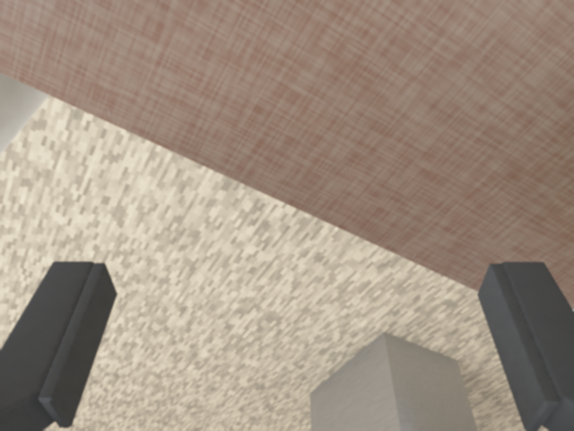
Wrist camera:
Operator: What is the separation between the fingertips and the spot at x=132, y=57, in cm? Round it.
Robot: 20 cm.
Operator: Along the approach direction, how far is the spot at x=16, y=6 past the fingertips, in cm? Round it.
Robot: 18 cm.
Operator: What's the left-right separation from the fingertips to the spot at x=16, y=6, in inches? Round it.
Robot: Left 5 in.
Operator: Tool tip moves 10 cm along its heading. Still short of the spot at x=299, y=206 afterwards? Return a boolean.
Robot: True
